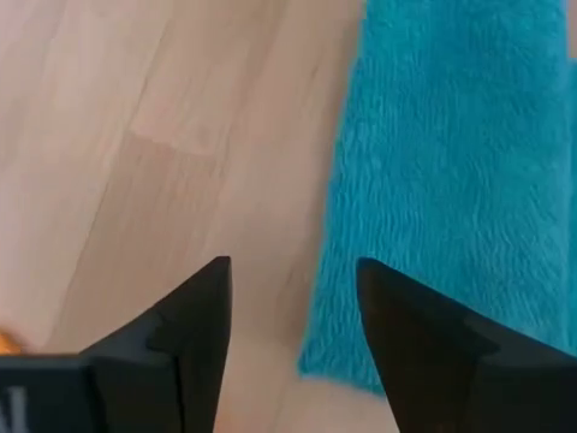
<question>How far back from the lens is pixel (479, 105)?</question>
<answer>160 mm.</answer>
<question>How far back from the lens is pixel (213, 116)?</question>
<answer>160 mm.</answer>
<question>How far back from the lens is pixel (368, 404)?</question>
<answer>148 mm.</answer>
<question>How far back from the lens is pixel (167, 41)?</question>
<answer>163 mm.</answer>
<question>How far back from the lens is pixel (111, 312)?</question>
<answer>149 mm.</answer>
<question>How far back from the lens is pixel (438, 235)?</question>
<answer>154 mm.</answer>
